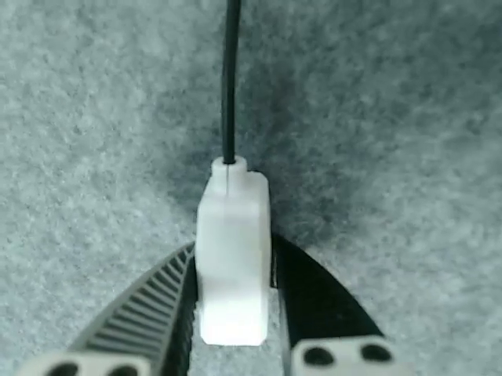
the white connector located at 233,218 breadth: 2.3 centimetres
the white connector located at 233,218 maximum length: 5.8 centimetres
